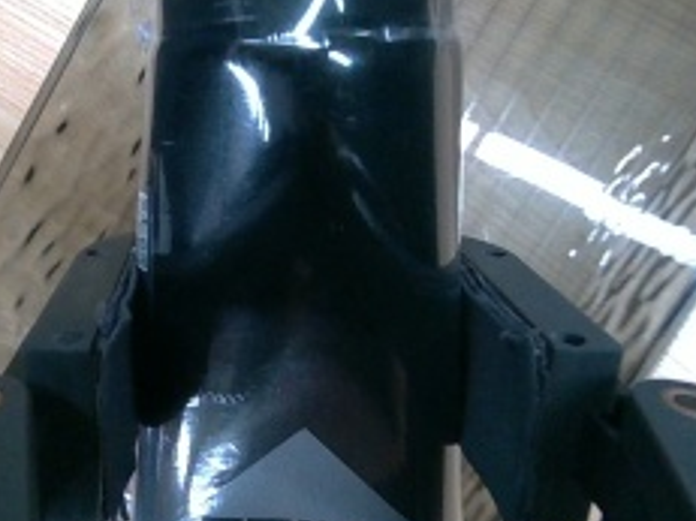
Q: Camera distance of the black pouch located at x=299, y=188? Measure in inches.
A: 3.0
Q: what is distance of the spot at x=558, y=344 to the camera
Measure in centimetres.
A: 7.4
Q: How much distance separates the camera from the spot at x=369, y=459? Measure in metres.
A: 0.079
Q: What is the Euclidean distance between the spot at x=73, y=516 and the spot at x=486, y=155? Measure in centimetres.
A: 18.1
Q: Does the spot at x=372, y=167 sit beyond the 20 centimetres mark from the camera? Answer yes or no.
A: No.
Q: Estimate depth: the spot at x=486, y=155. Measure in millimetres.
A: 221
